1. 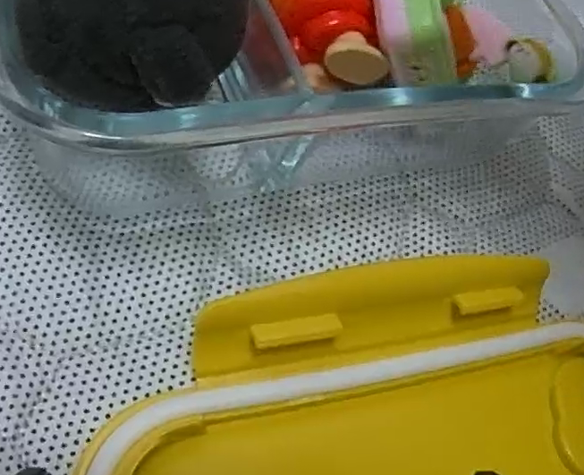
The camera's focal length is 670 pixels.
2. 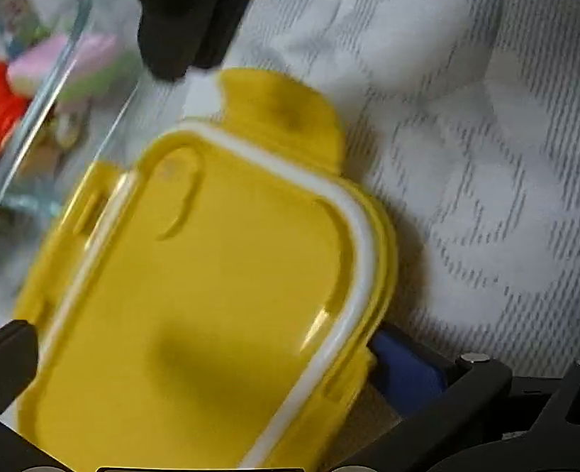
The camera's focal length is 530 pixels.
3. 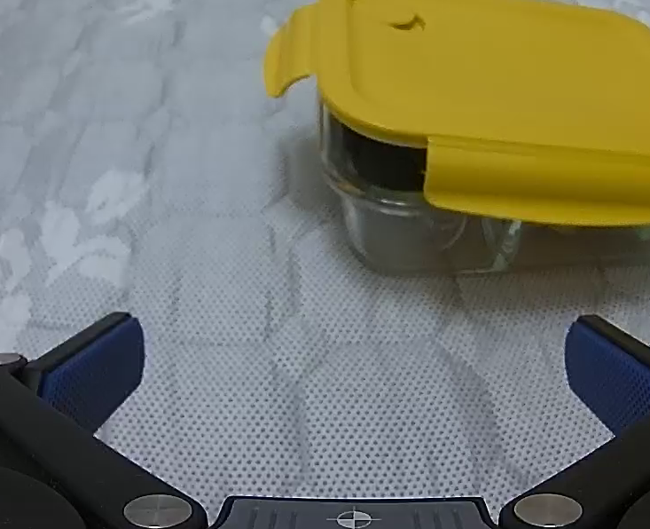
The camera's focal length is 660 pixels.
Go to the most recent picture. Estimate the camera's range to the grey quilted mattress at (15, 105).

14.7 inches

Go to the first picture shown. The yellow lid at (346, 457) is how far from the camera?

6.6 inches

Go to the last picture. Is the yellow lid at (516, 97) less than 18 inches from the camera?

Yes

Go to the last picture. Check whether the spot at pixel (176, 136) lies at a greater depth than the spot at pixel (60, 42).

No

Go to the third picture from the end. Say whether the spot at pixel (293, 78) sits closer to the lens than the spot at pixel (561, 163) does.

Yes

